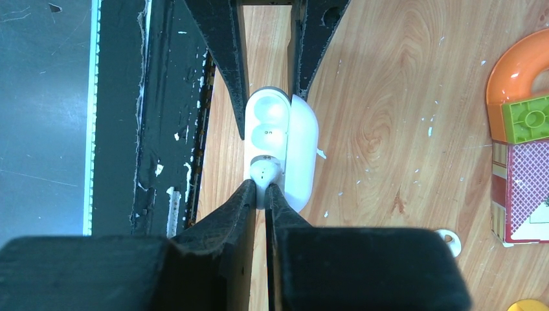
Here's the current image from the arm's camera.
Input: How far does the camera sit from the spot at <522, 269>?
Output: 261 millimetres.
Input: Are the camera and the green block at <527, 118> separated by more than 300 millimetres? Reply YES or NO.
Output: NO.
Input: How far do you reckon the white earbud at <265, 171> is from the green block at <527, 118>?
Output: 217 millimetres.
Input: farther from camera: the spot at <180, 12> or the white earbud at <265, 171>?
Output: The spot at <180, 12>.
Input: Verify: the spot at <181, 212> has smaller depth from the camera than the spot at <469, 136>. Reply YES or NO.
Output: NO.
